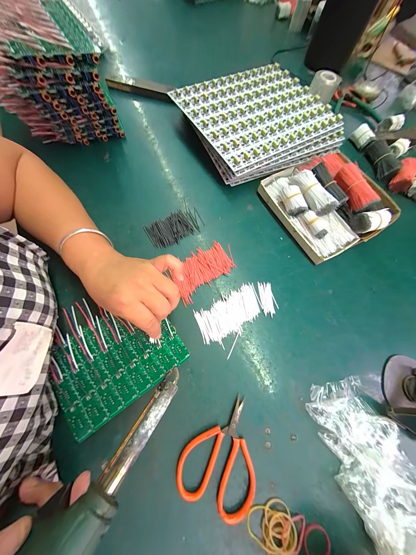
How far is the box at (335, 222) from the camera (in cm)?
33.2
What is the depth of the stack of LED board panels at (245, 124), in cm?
38.8
